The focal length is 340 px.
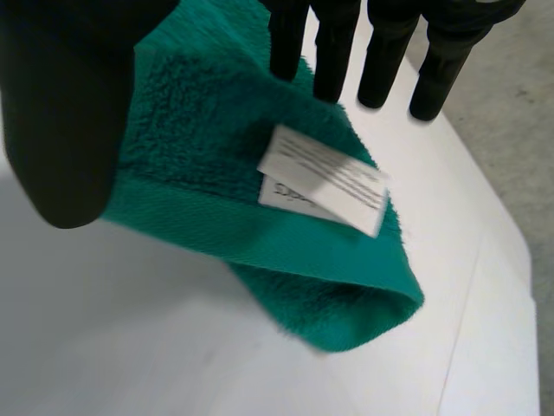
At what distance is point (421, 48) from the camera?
57.7 centimetres
